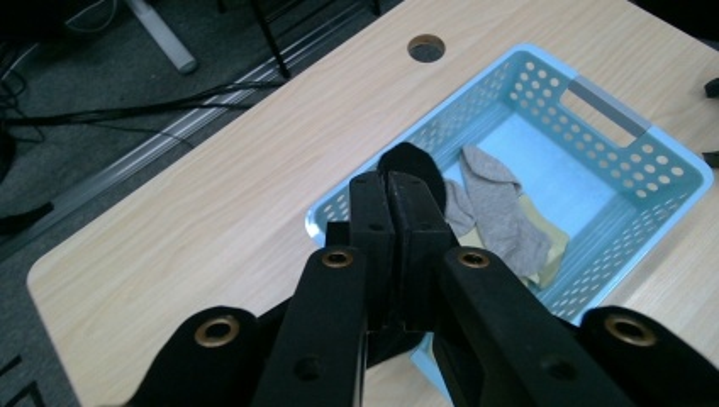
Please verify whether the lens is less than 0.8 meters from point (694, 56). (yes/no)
Yes

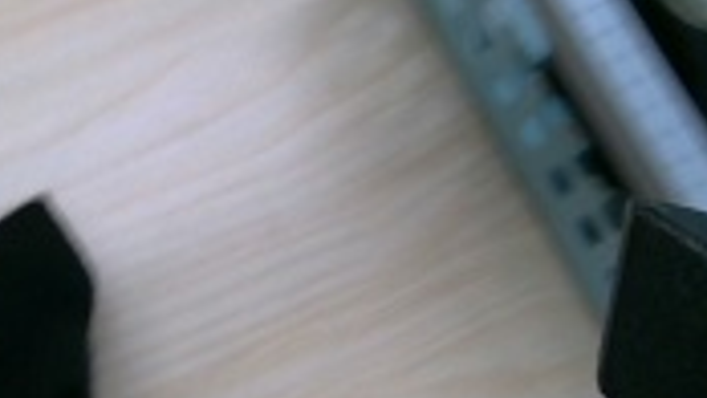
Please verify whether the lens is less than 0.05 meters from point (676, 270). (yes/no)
No

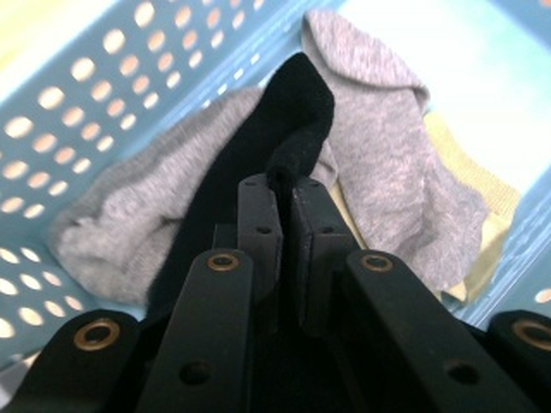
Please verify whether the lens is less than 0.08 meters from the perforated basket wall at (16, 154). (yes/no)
No

